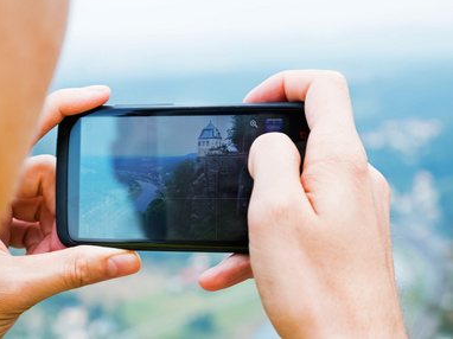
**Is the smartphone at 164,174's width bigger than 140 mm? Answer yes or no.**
no

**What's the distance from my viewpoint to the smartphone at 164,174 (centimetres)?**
39.9 cm

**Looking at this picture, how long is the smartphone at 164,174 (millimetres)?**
143 mm

